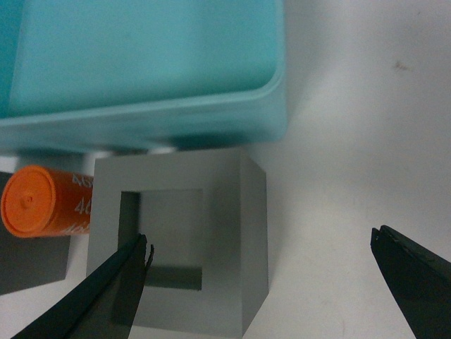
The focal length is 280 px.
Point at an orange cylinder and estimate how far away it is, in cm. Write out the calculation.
Location: (46, 201)
Opposite edges: (44, 236), (48, 168)
Apparent span = √((48 − 44)² + (236 − 168)²) = 68 px
Actual span ≈ 4.4 cm
Depth = focal length × actual span / apparent span = 280 × 4.4 / 68 = 18.1 cm
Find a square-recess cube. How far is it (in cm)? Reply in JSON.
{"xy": [202, 198], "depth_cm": 14.4}
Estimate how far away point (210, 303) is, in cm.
13.5
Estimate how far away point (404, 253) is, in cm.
8.4
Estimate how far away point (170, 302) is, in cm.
14.1
